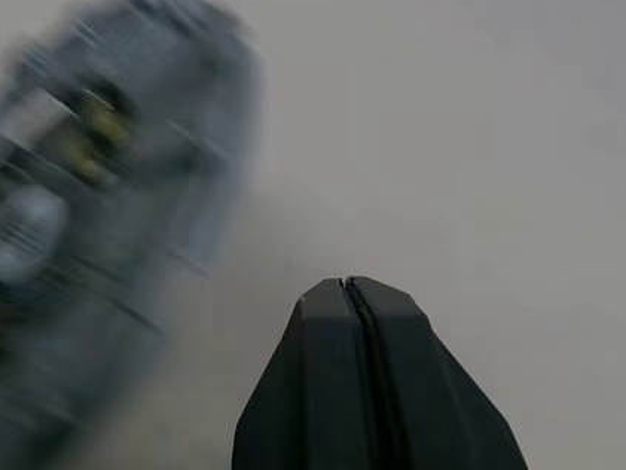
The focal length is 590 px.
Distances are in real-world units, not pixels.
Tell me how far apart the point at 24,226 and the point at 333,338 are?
89 mm

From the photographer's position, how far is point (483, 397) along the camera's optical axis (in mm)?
66

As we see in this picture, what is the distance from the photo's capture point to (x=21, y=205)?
0.130m

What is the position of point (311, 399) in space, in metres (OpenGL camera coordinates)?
(0.000, -0.018, -0.063)

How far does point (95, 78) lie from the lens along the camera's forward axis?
14.1cm

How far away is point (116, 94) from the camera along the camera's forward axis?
0.140 m

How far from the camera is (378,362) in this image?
0.071m

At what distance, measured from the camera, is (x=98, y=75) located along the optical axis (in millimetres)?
142

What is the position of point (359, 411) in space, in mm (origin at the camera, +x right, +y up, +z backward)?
(5, -19, -64)

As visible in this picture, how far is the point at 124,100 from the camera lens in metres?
0.139

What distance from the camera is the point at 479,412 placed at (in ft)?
0.212

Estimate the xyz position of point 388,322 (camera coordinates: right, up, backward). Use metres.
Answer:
(0.009, -0.011, -0.074)

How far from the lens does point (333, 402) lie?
2.52 inches
